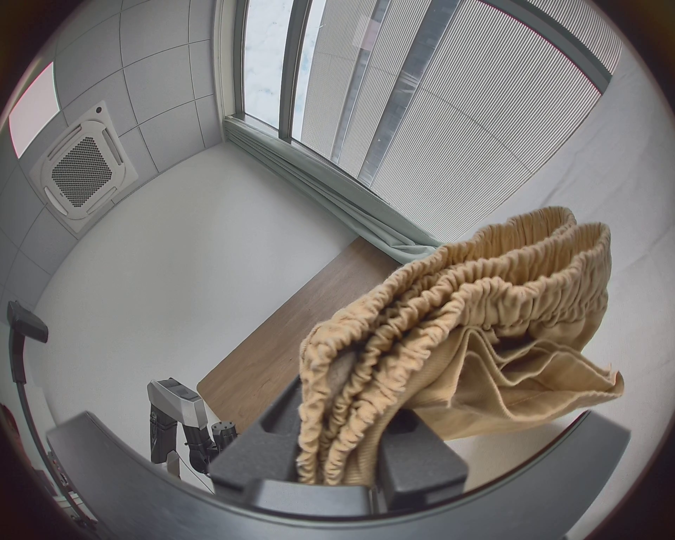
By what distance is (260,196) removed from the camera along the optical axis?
139.0cm

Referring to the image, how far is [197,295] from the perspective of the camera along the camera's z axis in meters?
0.96

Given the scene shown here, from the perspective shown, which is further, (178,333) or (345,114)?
(345,114)

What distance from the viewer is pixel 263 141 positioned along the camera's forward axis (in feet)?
4.34

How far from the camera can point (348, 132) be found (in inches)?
39.90

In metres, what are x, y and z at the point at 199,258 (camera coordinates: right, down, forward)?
(-0.938, -0.079, 1.062)

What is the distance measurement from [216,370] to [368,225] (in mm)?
1251

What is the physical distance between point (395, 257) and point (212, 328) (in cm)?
121.4

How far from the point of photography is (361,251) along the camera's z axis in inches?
50.37

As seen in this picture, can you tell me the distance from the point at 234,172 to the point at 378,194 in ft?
4.48

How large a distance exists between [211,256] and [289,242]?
0.55 meters

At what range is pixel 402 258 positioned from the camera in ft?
3.71

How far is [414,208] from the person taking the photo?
3.352ft

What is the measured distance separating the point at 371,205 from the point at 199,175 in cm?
166.0

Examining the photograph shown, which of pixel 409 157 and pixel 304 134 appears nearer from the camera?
pixel 409 157

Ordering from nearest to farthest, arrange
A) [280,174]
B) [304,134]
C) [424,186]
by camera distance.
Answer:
[424,186]
[304,134]
[280,174]

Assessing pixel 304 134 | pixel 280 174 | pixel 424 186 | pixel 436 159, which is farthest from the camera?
pixel 280 174

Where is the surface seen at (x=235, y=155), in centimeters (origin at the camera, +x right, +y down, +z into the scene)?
(-107.6, -122.0, 158.5)

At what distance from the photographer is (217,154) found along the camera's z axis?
155.6 cm

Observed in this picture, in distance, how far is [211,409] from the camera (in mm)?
674

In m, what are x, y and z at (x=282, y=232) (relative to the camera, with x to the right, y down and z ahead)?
(-0.393, -0.273, 1.279)

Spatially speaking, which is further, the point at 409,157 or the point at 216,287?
the point at 216,287

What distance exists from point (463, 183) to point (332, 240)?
90.5cm
